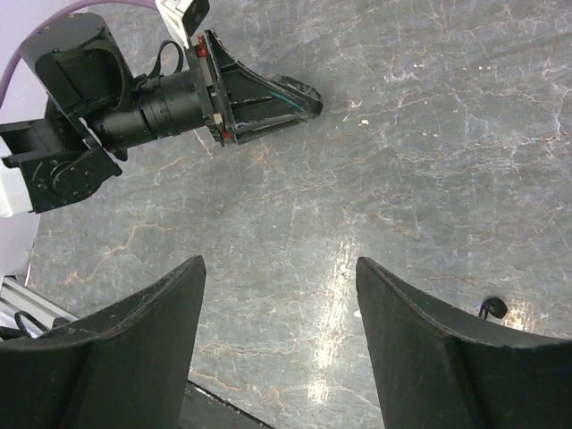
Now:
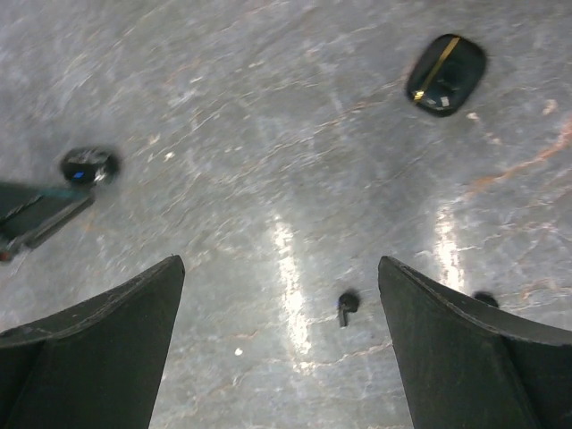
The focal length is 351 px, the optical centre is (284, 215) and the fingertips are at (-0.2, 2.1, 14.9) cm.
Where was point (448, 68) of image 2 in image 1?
out of view
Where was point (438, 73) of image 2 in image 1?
out of view
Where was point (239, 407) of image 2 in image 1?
[336, 364]
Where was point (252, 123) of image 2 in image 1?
[459, 118]
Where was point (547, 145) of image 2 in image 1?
out of view
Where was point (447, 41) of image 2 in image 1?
out of view
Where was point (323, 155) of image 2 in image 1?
[521, 166]
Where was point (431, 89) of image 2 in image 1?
out of view
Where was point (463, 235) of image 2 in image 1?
out of view
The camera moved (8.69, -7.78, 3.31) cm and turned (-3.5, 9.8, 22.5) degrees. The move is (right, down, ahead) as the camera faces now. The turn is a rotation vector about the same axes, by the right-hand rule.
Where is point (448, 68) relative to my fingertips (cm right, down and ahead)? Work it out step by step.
Same point in image 1: out of view, so can't triangulate
Depth by eye ~ 23.7 cm
Right of the camera = (x - centre x) * depth / focal length = (448 - 284) * 23.7 / 351 = 11.1 cm
Down from the camera = (y - centre y) * depth / focal length = (68 - 215) * 23.7 / 351 = -9.9 cm
Offset = (right, down, depth) - fingertips = (11.1, -9.9, 23.7) - (-0.2, 2.1, 14.9) = (11.3, -12.0, 8.8) cm
Between the fingers? no
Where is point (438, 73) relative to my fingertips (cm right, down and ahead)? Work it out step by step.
Same point in image 1: out of view, so can't triangulate
Depth by eye ~ 24.0 cm
Right of the camera ~ 10.7 cm
Down from the camera ~ -9.8 cm
Offset = (right, down, depth) - fingertips = (10.7, -9.8, 24.0) - (-0.2, 2.1, 14.9) = (10.9, -11.9, 9.1) cm
Between the fingers? no
